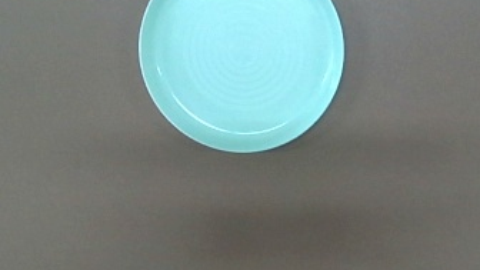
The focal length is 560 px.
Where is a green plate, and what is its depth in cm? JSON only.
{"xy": [239, 30], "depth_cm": 50.4}
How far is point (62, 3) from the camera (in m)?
0.505
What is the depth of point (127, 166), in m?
0.533
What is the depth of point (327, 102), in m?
0.503
